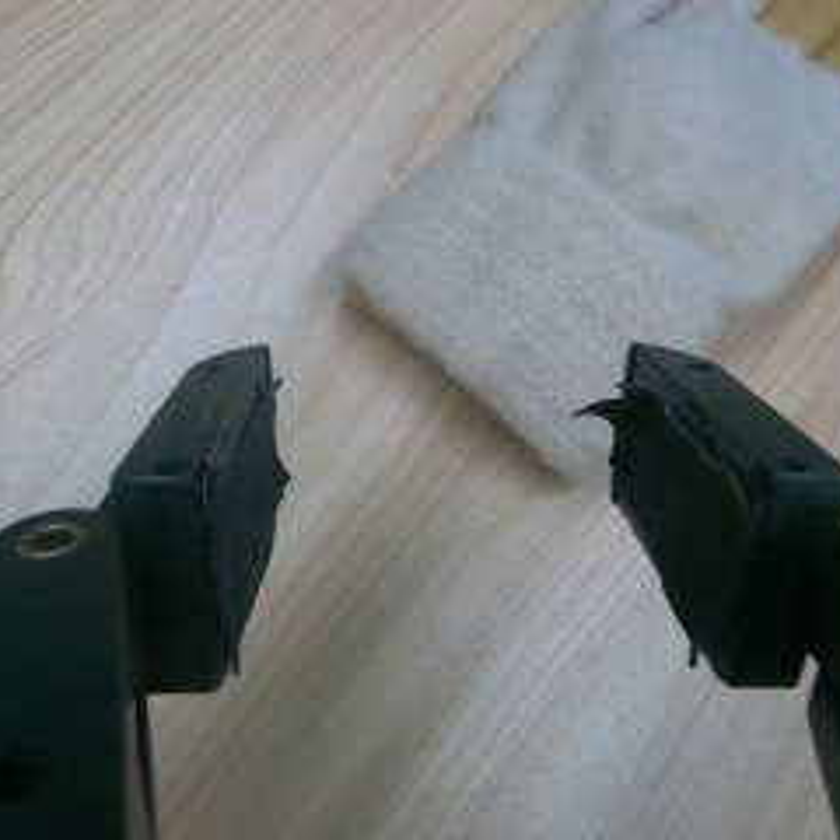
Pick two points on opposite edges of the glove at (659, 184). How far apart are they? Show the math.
Actual size ≈ 8.5 cm
Edge pixels: (528, 58), (775, 296)
Apparent size = √((775 − 528)² + (296 − 58)²) = 343 px
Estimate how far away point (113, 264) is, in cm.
16.8
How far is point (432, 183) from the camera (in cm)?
16.9
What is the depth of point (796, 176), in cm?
17.6
